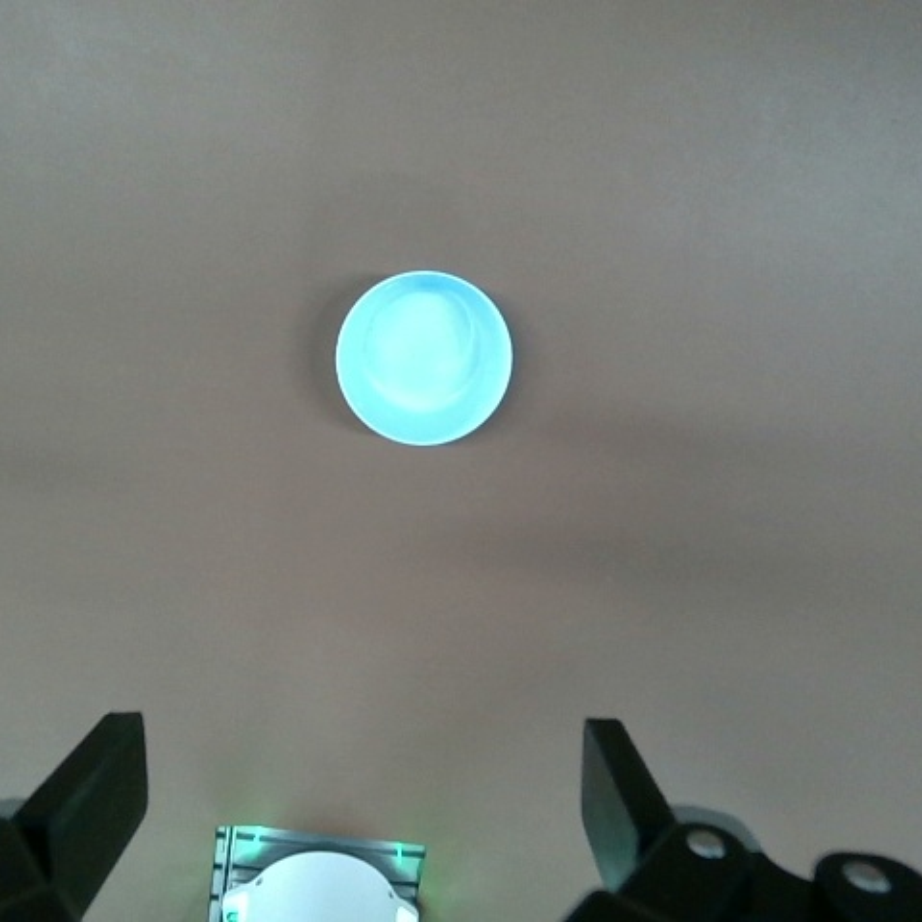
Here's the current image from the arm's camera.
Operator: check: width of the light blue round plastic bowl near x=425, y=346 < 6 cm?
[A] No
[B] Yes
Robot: [A] No
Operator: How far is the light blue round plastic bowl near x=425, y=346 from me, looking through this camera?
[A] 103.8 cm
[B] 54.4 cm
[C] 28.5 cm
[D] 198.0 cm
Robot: [B] 54.4 cm
